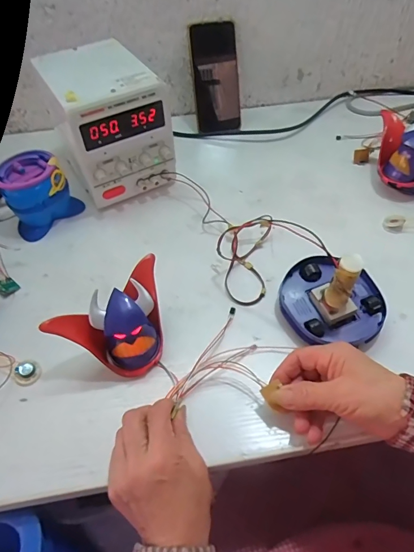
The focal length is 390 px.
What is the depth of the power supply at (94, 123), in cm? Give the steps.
Endpoints: (86, 44), (144, 193)
Physical size ≈ 22.5 cm
Apparent size = √((144 − 86)² + (193 − 44)²) = 160 px
Distance = focal length × physical size / apparent size = 390 × 22.5 / 160 = 54.8 cm
